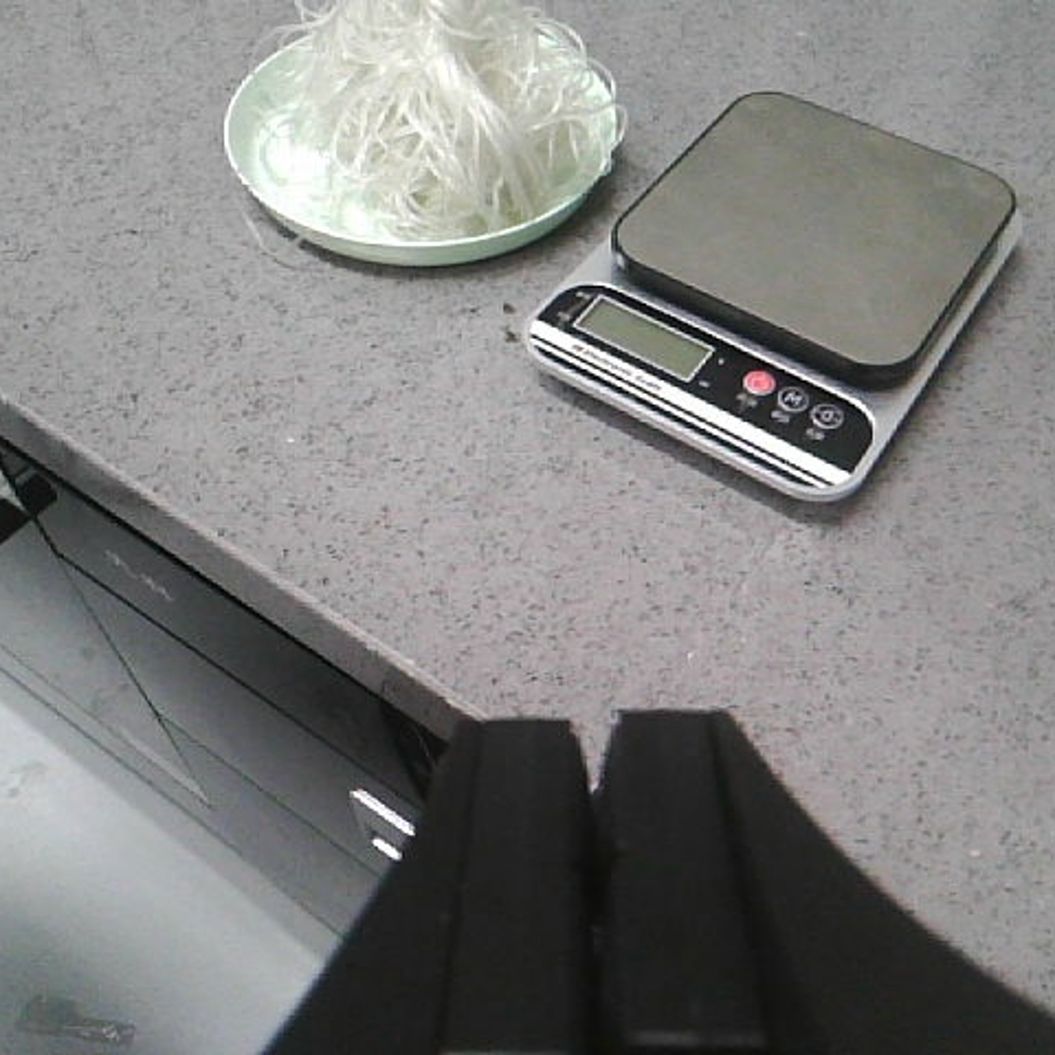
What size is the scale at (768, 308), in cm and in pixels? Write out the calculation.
Physical size: about 14.1 cm
Edges: (646, 193), (931, 376)
Apparent size = sqrt((931 - 646)^2 + (376 - 193)^2) = 339 px
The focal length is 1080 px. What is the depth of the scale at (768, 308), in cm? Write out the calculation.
Distance = focal length * physical size / apparent size = 1080 * 14.1 / 339 = 44.9 cm
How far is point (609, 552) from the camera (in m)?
0.40
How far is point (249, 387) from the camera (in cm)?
43.7
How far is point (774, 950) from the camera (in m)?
0.08
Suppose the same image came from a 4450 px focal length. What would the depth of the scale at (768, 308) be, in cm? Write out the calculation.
Distance = focal length * physical size / apparent size = 4450 * 14.1 / 339 = 185.1 cm
